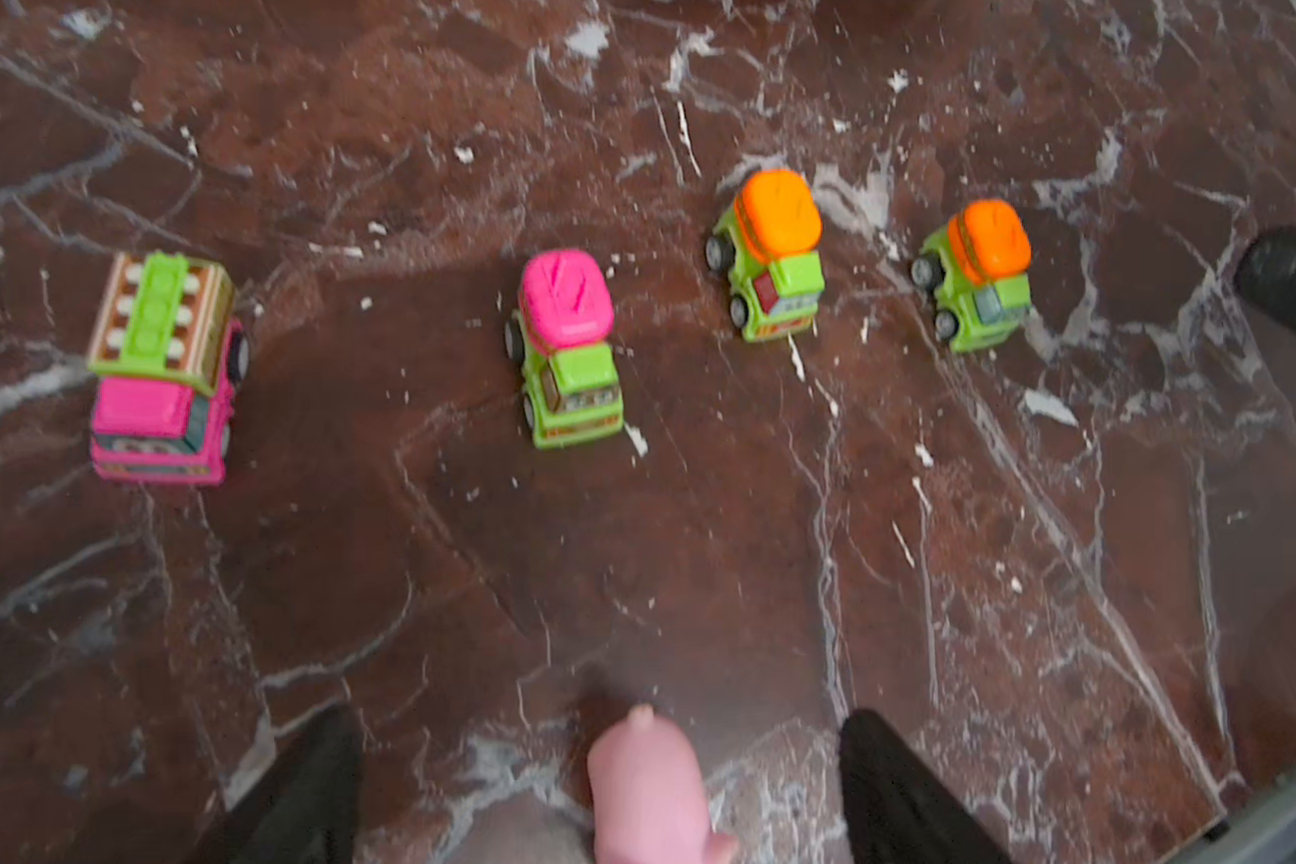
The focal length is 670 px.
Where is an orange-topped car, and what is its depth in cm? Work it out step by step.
Location: (761, 248)
Edges: (743, 188), (798, 330)
Size in pixels = √((798 - 743)² + (330 - 188)²) = 152 px
True size ≈ 5.2 cm
Distance = focal length · true size / size in pixels = 670 · 5.2 / 152 = 22.9 cm
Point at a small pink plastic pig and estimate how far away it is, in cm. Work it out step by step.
Location: (660, 853)
Edges: (595, 844), (704, 791)
Size in pixels = √((704 - 595)² + (844 - 791)²) = 121 px
True size ≈ 3.0 cm
Distance = focal length · true size / size in pixels = 670 · 3.0 / 121 = 16.6 cm
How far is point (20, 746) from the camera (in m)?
0.16
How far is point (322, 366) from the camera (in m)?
0.20
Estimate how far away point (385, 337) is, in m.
0.21
